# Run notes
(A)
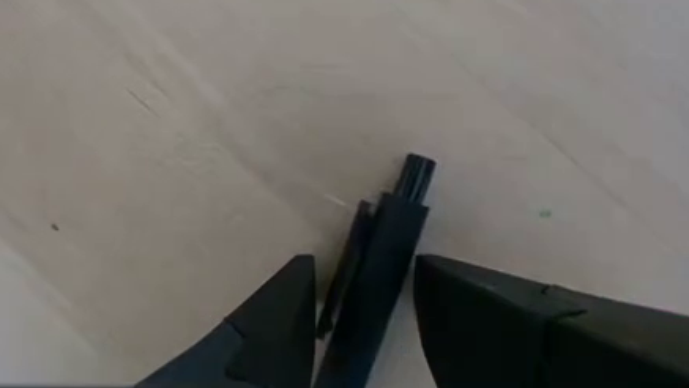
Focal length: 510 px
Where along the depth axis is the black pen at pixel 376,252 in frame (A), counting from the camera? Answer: 10.8 cm
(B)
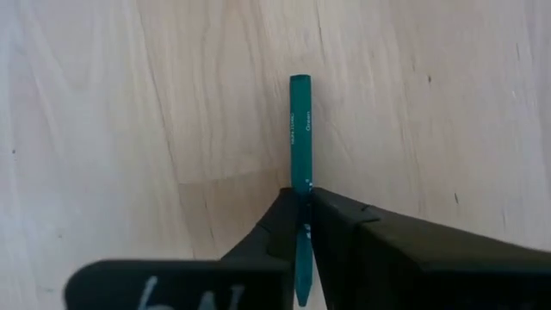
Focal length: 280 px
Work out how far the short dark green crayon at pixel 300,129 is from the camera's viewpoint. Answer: 9.4 cm
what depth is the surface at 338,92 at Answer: 9.4 cm
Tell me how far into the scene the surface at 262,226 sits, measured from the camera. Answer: 7.4 cm
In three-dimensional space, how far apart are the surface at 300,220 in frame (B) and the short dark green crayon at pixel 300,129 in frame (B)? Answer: 3.1 cm
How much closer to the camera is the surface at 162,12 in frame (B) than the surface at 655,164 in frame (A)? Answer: 2.2 cm
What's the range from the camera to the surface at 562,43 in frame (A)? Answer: 11.2 cm
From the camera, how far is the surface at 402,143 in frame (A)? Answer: 11.1 cm
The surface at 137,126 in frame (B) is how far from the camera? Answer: 9.7 cm
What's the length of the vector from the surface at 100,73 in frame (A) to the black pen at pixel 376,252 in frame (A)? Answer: 7.1 cm
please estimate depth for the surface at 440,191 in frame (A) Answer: 11.2 cm
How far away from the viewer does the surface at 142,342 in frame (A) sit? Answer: 11.0 cm
